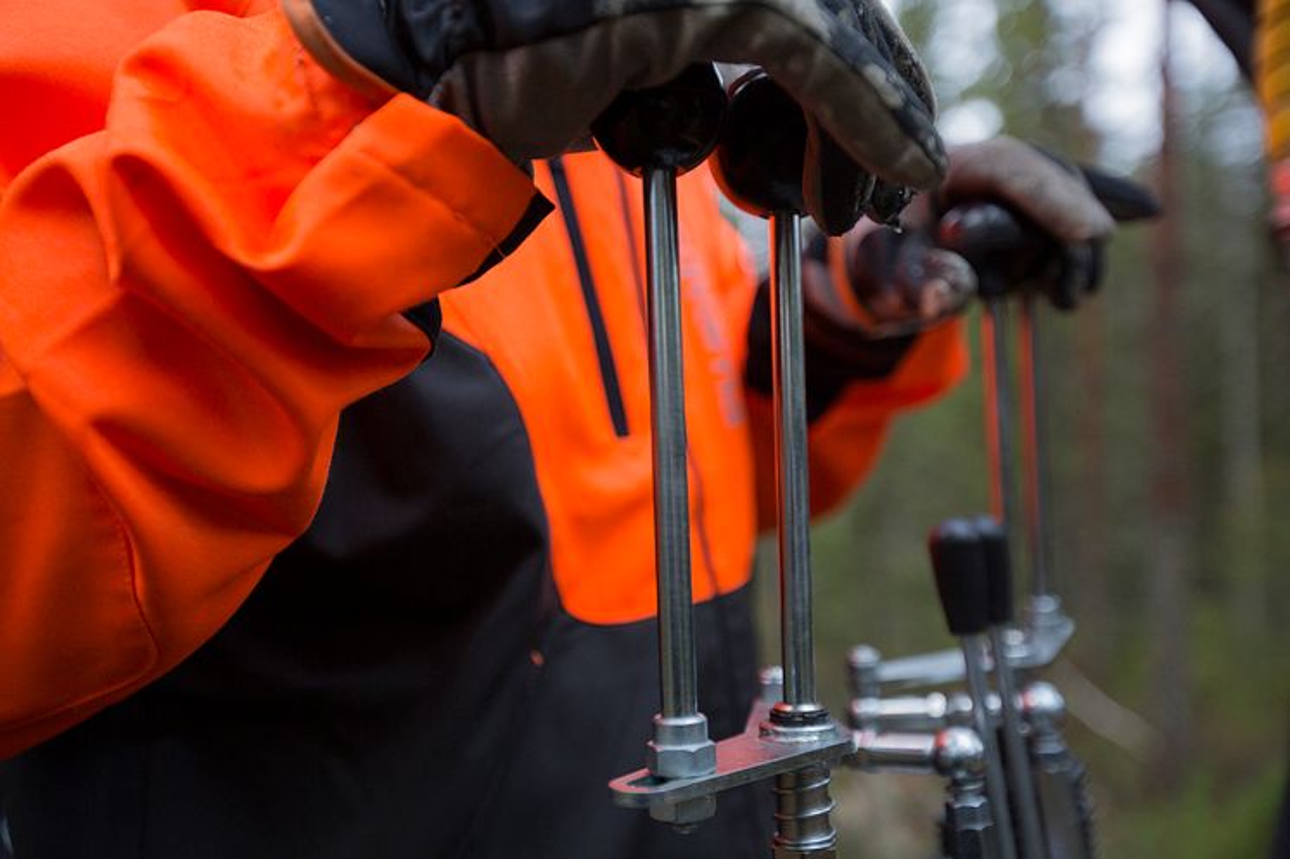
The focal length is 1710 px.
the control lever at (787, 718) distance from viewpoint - 647 millimetres
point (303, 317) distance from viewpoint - 634 millimetres
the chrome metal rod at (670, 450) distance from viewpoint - 621 millimetres
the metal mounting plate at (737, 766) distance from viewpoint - 620 millimetres
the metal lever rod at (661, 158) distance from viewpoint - 631 millimetres
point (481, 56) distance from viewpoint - 602 millimetres
